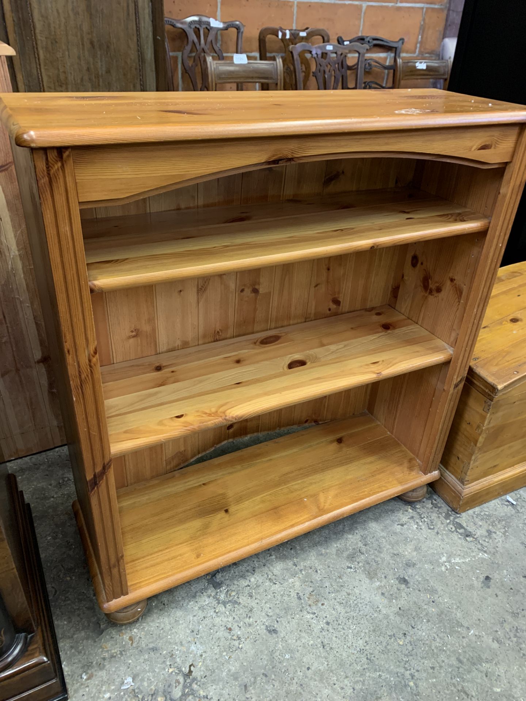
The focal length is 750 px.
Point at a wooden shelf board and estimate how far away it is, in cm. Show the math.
Location: (262, 236)
Opposite edges: (86, 255), (487, 219)
Apparent size = sqrt((487 - 86)**2 + (255 - 219)**2) = 403 px
Actual size ~ 83.8 cm
Depth = focal length * actual size / apparent size = 750 * 83.8 / 403 = 156.0 cm
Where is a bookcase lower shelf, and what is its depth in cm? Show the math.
Location: (253, 502)
Opposite edges: (90, 563), (402, 446)
Apparent size = sqrt((402 - 90)**2 + (563 - 446)**2) = 333 px
Actual size ~ 86.0 cm
Depth = focal length * actual size / apparent size = 750 * 86.0 / 333 = 193.7 cm
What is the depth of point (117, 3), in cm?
227.0
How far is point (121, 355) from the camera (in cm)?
173.3
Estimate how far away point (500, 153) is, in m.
1.57
